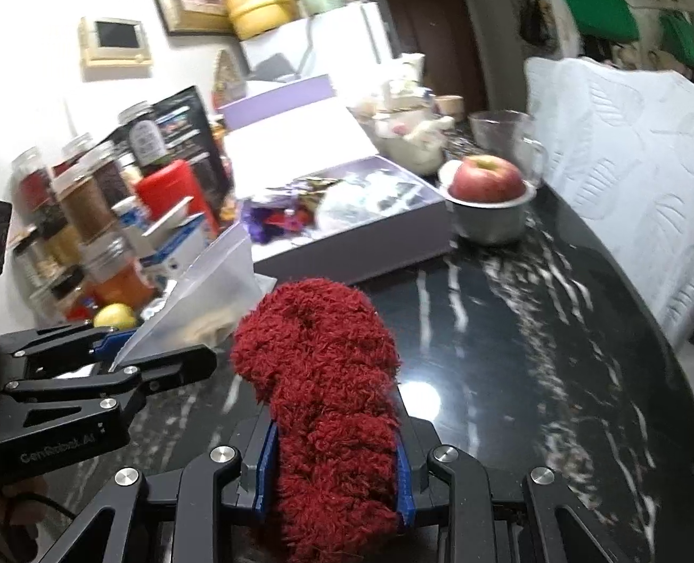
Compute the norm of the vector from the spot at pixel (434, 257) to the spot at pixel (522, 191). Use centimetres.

11.3cm

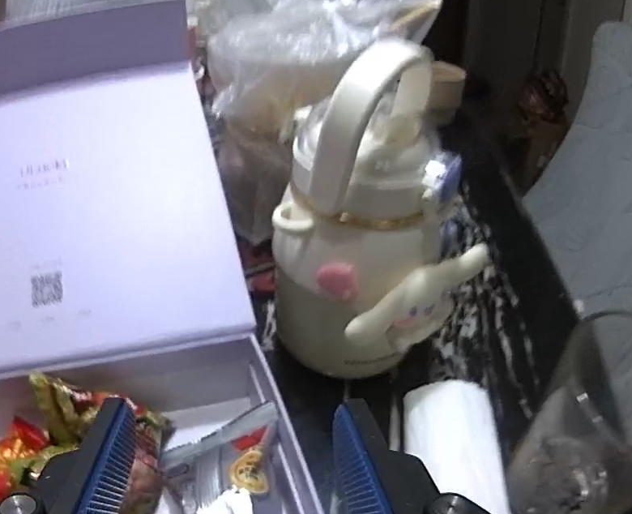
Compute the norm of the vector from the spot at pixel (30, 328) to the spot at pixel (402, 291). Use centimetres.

19.8cm

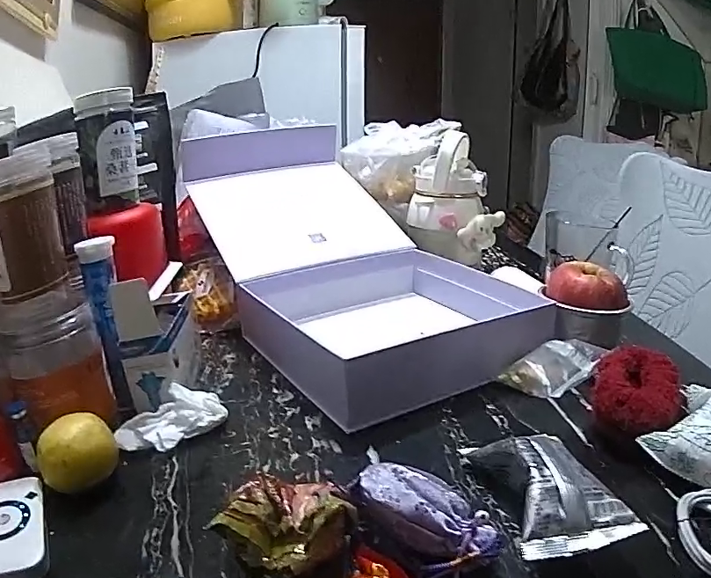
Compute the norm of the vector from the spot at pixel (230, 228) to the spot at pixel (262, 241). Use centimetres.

4.4cm

